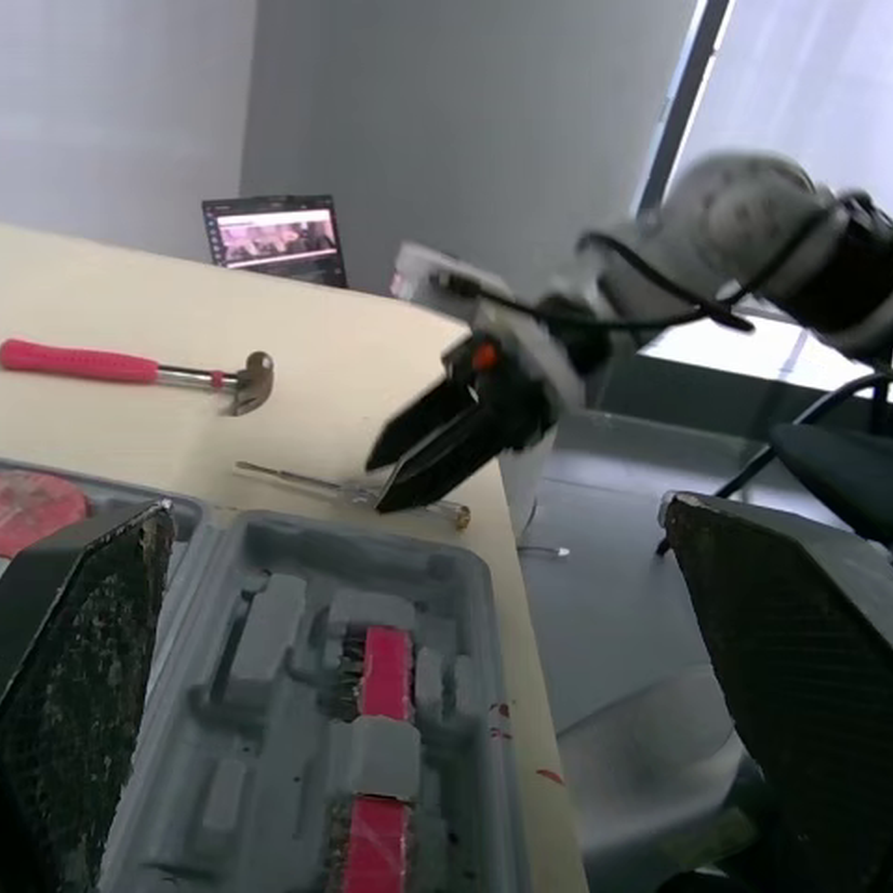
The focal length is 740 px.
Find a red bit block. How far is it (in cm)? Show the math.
Pixel: (386, 646)
Edges: (363, 674), (410, 674)
Size in the image = 410 − 363 = 47 px
Real size ≈ 1.6 cm
Distance from the camera = focal length × real size ÷ size in the image = 740 × 1.6 ÷ 47 = 25.2 cm
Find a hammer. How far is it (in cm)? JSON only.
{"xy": [250, 386], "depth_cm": 47.3}
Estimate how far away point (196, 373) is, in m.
0.482
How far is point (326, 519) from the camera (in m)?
0.360
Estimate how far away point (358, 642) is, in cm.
27.1
